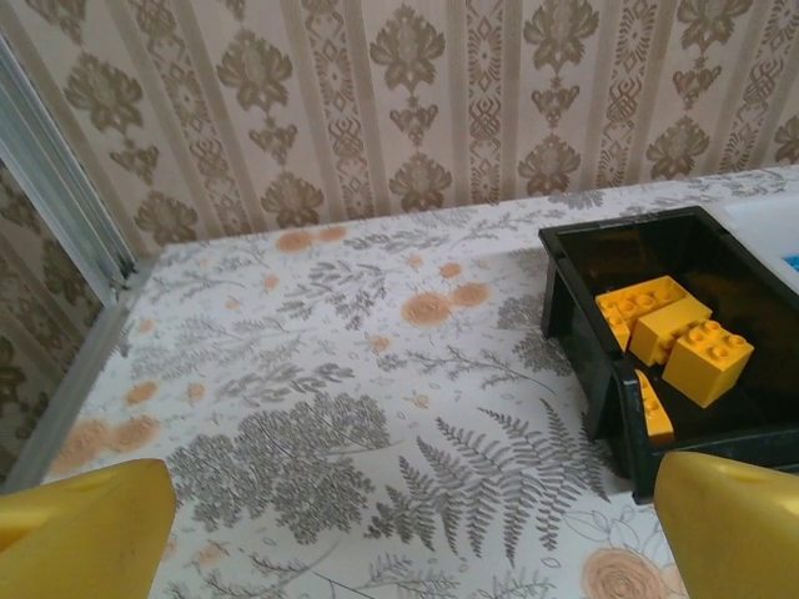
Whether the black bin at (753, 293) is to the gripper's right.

yep

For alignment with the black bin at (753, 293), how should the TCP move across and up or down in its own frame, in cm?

right: 21 cm, down: 6 cm

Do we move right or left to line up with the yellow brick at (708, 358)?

right

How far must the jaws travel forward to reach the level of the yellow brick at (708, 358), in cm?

18 cm

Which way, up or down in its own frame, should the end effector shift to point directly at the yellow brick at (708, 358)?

down

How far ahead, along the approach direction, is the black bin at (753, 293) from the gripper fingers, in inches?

8 in

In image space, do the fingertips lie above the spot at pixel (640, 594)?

yep

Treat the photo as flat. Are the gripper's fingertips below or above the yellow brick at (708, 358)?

below

